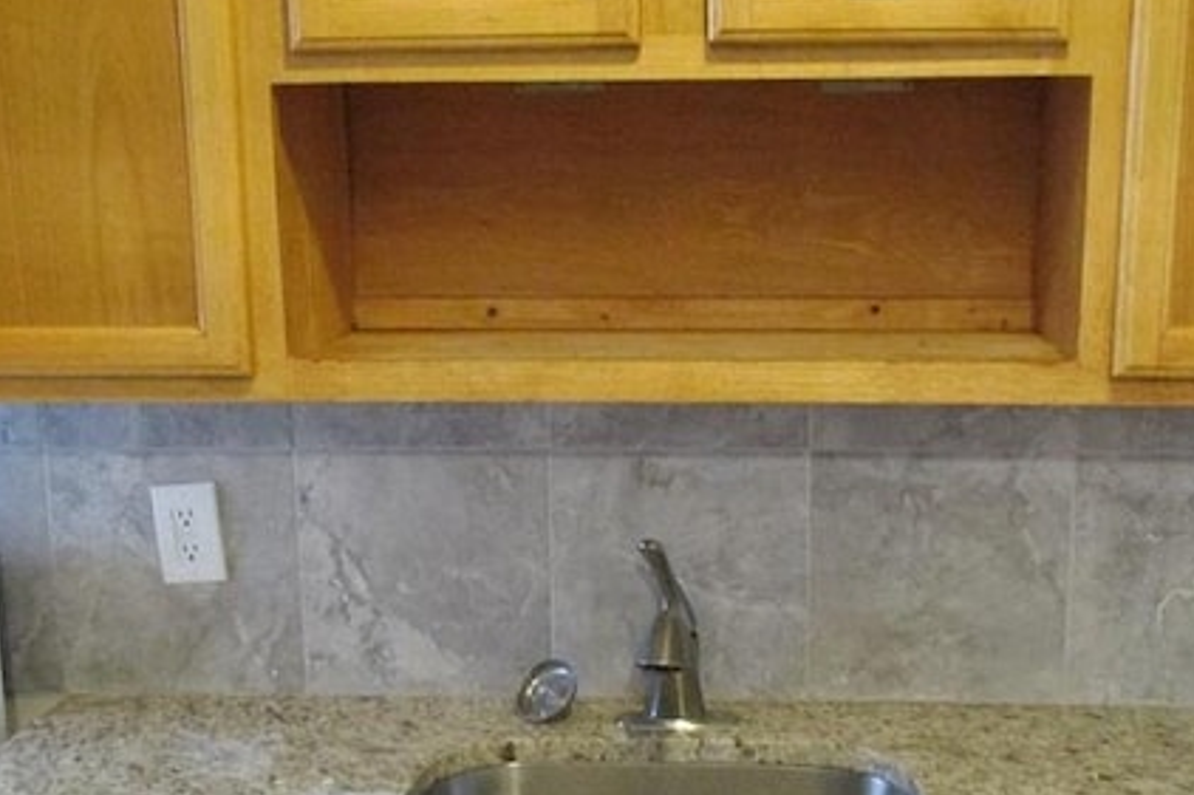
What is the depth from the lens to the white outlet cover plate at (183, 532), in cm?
164.8
